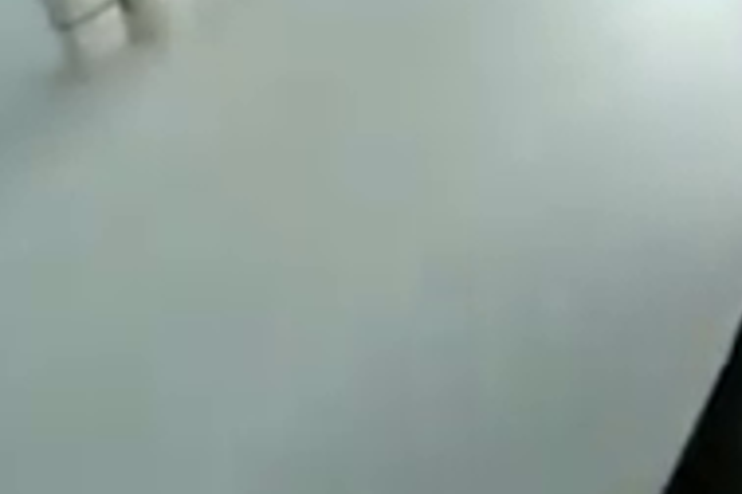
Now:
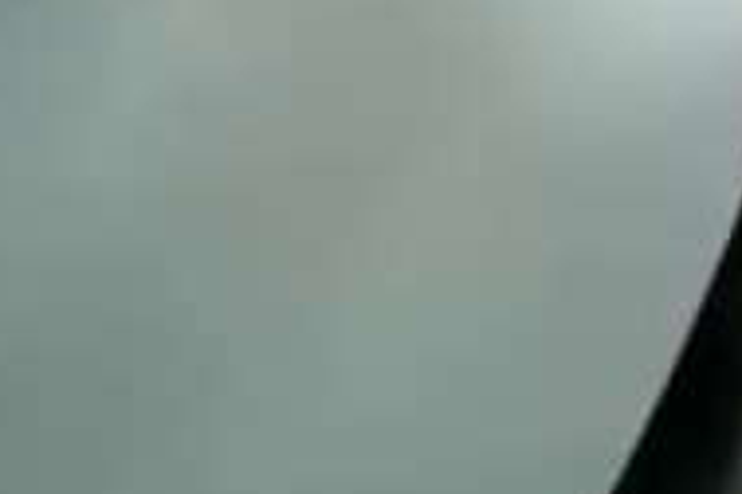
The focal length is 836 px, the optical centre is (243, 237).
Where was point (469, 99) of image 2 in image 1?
[477, 235]
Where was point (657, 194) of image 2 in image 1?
[653, 331]
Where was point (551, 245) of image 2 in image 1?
[549, 378]
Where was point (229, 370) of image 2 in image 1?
[234, 484]
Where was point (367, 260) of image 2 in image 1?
[372, 386]
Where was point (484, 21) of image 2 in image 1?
[496, 159]
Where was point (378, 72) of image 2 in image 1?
[392, 205]
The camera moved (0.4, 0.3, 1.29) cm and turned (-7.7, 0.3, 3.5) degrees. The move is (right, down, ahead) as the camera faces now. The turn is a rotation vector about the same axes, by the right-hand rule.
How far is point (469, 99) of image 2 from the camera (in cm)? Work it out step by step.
In image 1: (477, 235)
Lens distortion: too large to triangulate
Depth: about 30.8 cm
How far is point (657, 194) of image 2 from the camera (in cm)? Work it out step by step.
In image 1: (653, 331)
Lens distortion: too large to triangulate
Depth: about 26.0 cm
